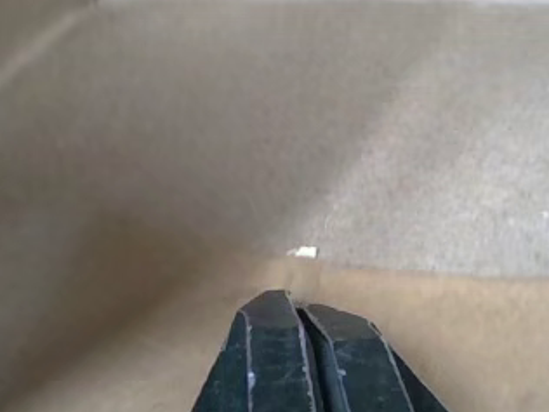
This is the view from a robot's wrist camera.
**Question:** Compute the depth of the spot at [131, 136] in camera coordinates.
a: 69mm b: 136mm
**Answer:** b: 136mm

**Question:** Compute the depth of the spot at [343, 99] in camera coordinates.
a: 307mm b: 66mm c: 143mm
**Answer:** c: 143mm

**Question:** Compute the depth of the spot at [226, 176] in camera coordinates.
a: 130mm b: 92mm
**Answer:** a: 130mm

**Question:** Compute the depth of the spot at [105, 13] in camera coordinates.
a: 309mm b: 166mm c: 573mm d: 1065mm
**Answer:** b: 166mm

